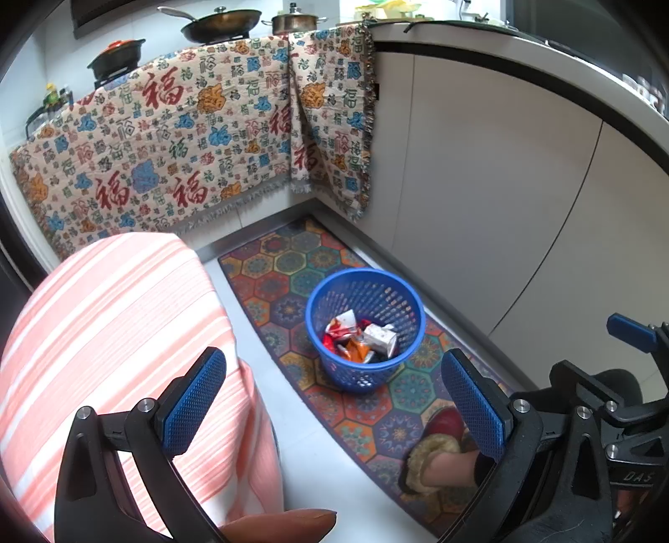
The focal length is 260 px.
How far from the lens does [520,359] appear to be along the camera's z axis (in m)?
0.553

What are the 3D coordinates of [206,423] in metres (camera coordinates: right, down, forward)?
(-0.121, 0.142, 0.198)

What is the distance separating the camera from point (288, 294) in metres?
0.895

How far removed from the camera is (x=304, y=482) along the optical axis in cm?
49.4

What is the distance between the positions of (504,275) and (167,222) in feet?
3.322

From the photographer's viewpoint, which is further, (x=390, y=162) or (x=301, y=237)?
(x=301, y=237)

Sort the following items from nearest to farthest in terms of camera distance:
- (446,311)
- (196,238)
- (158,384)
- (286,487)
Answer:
(158,384) < (286,487) < (446,311) < (196,238)

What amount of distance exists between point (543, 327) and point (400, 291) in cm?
38.5

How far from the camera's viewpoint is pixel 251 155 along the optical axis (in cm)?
79.5

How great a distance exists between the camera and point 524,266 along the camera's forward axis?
1.499 ft

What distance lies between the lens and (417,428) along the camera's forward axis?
57.8cm

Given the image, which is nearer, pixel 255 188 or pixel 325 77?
pixel 325 77

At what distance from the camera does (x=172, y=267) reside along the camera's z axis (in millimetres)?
337

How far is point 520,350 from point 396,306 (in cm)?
38.3

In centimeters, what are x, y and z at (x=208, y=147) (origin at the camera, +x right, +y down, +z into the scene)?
(-39.1, -40.9, 67.9)

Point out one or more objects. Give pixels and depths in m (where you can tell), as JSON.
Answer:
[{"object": "orange striped cloth", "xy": [104, 342]}, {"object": "patterned cloth", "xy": [188, 138], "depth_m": 0.613}, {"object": "blue mesh basket", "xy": [360, 376]}, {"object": "small carton", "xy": [380, 339], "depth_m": 0.652}]

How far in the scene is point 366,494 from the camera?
0.466m

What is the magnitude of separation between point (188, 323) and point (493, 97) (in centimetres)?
62.8
